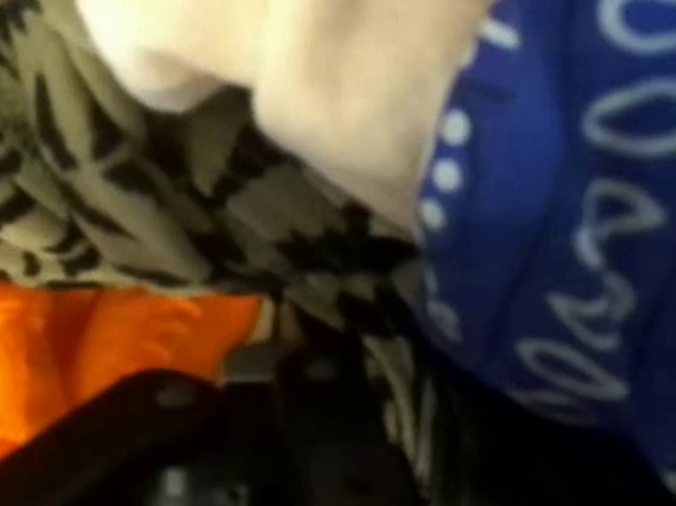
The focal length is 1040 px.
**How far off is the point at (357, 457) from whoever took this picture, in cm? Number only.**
10.5

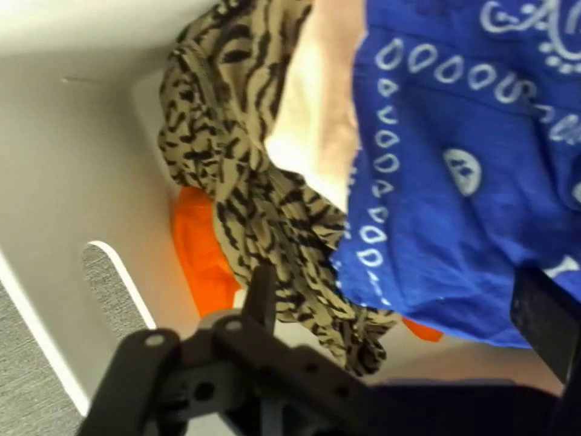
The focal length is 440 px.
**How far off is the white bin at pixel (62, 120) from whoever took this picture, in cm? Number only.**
22.7

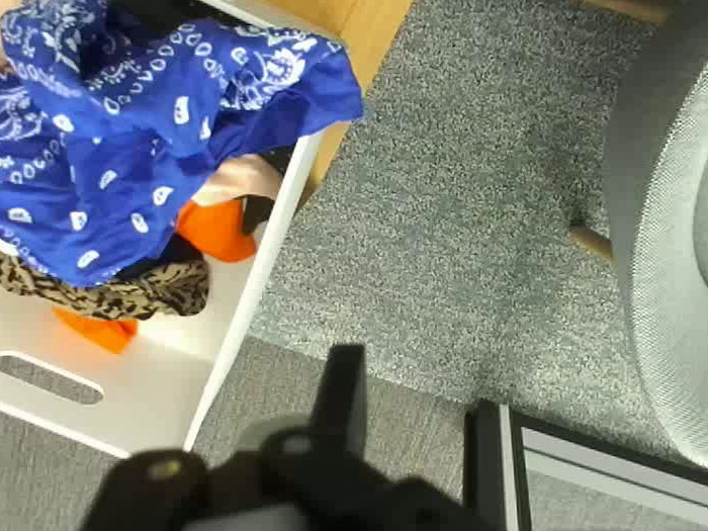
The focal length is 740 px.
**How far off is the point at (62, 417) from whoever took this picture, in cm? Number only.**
65.1

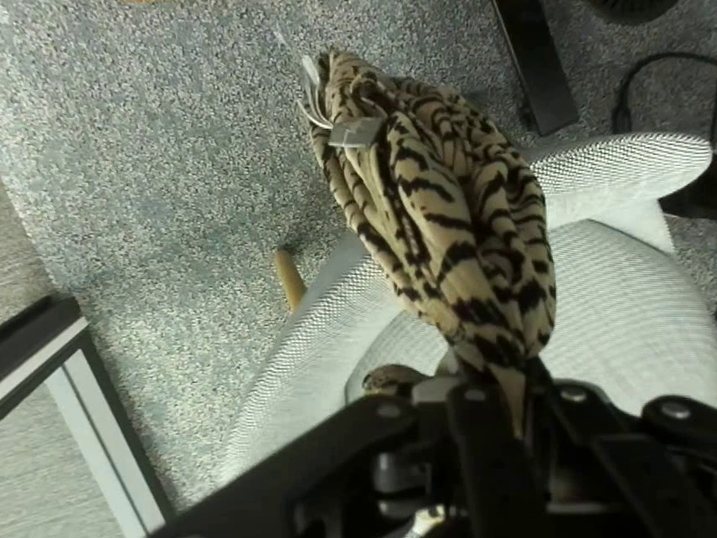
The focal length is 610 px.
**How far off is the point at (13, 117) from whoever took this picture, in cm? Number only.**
111.5

